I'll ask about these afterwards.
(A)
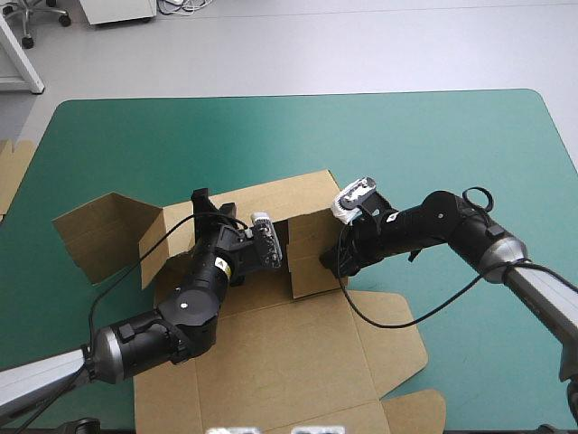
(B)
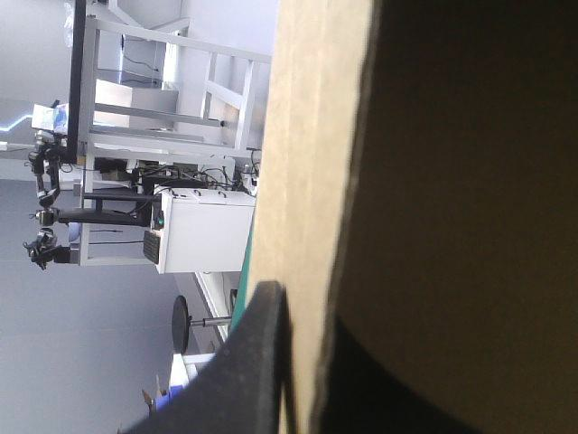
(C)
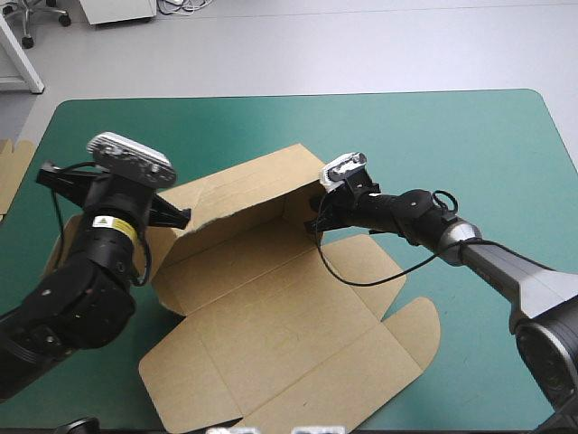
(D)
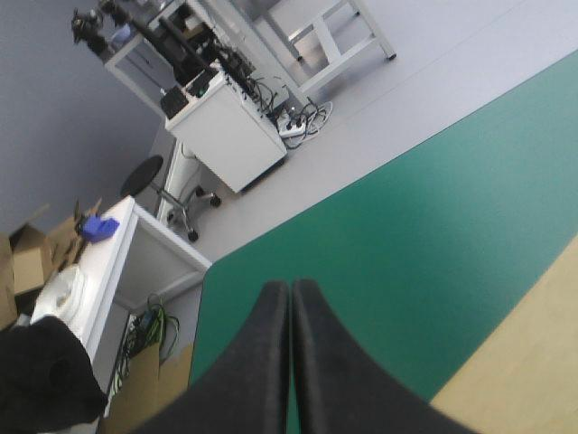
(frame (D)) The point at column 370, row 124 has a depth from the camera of 2.4 m.
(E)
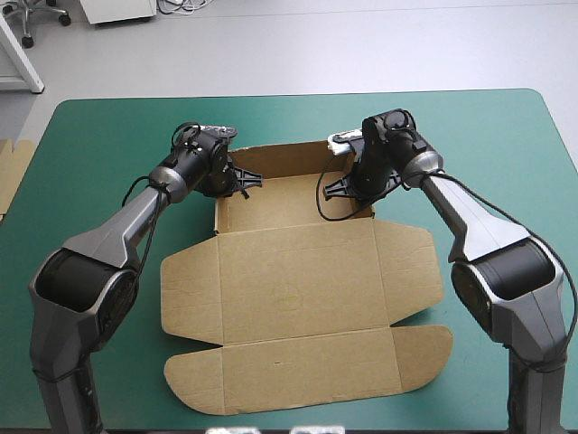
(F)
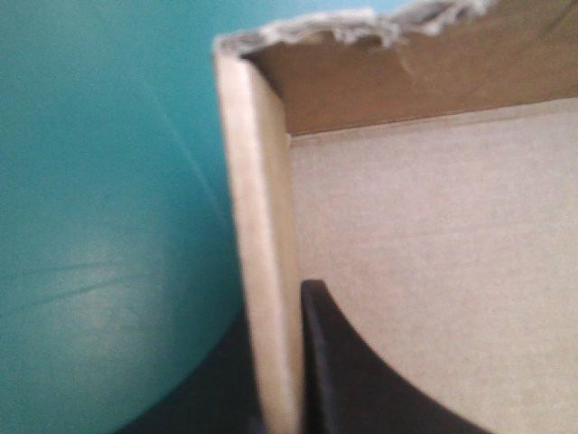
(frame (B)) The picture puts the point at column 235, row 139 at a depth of 3.2 m.
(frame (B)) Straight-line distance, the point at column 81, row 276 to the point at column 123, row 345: 0.9 m.
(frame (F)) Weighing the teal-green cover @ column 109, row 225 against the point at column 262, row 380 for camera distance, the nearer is the point at column 262, row 380.
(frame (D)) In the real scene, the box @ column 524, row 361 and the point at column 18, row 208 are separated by 3.0 m, point to point.
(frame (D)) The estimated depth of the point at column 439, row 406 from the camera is 0.4 m.
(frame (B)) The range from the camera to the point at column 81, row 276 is 3.8 m.
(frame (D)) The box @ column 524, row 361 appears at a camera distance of 0.4 m.
